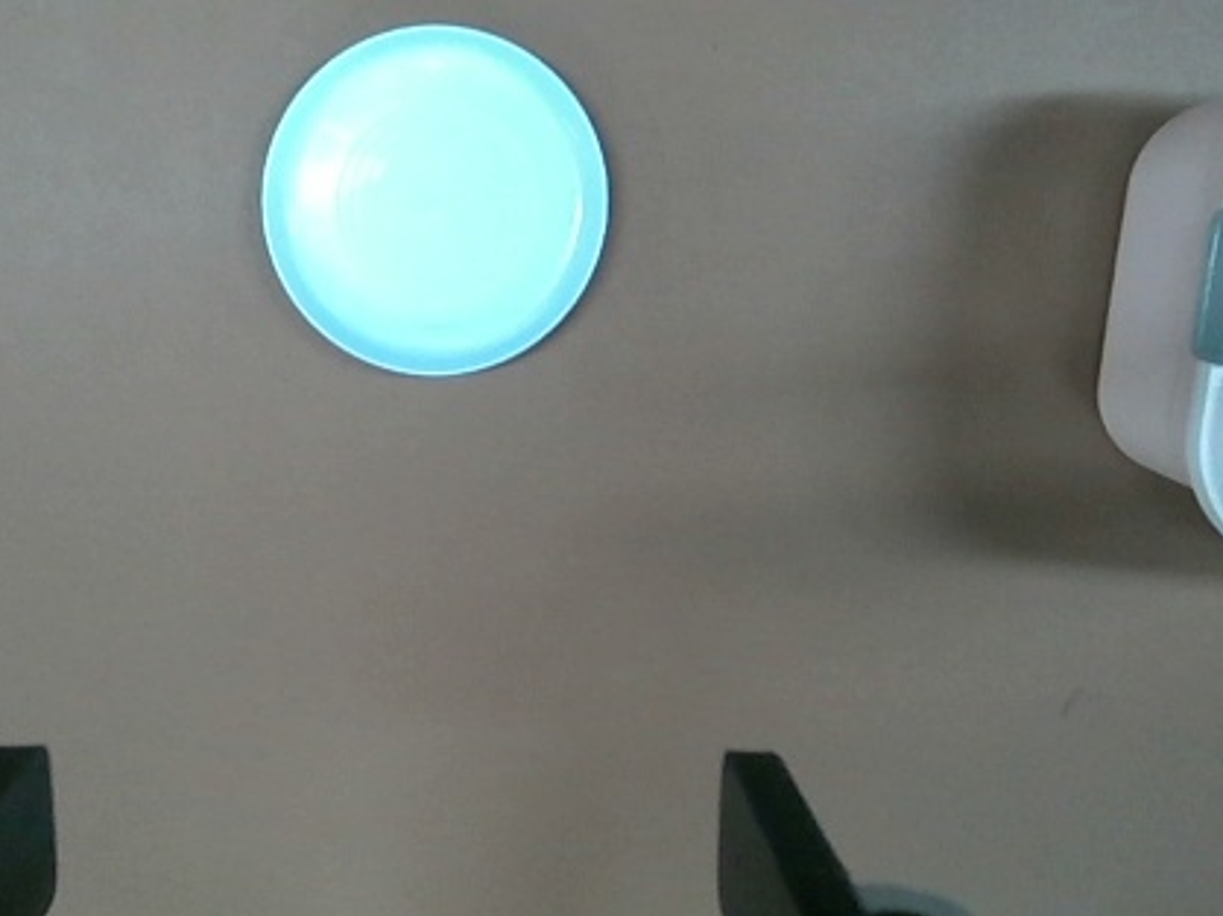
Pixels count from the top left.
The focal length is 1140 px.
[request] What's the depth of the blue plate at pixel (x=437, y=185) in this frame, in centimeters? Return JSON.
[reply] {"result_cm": 61.7}
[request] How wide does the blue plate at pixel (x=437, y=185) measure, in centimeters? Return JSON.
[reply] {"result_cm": 18.5}
